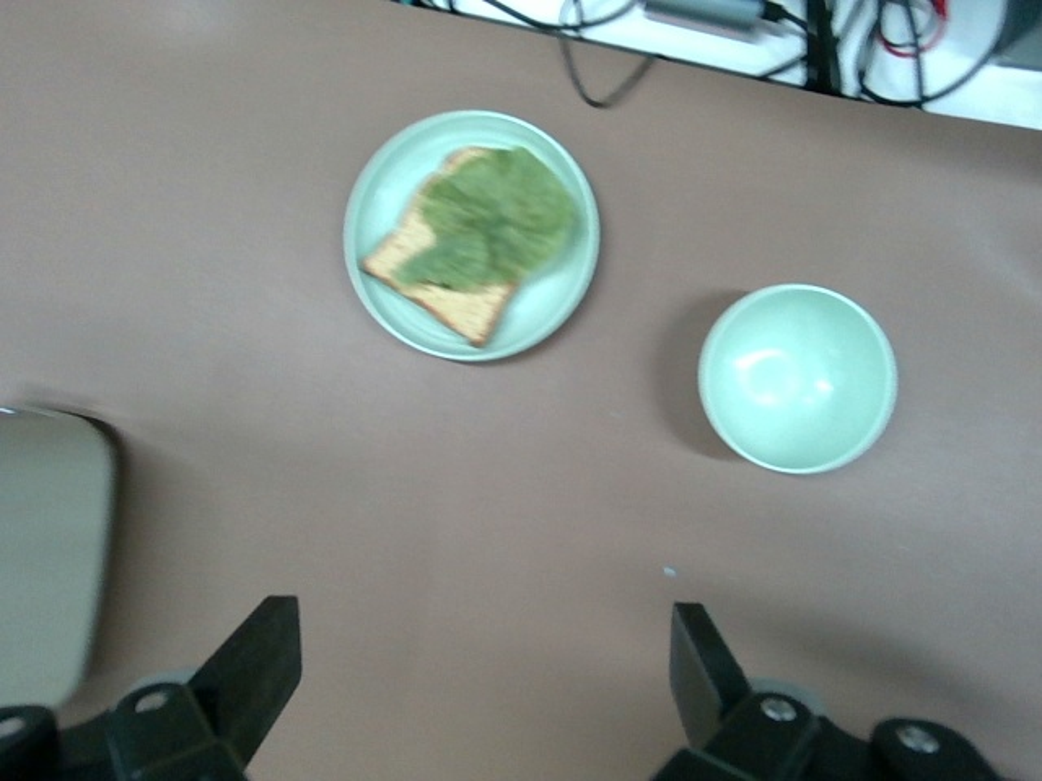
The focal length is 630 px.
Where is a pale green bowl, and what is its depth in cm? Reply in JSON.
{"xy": [798, 370], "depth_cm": 49.4}
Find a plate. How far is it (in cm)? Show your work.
Pixel: (547, 296)
Edges: (344, 235), (598, 235)
Span in pixels = 598 - 344 = 254 px
Physical span ~ 20.4 cm
Distance = focal length * physical span / span in pixels = 630 * 20.4 / 254 = 50.6 cm
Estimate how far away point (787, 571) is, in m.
0.500
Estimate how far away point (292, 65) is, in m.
0.542
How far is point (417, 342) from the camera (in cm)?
50.8
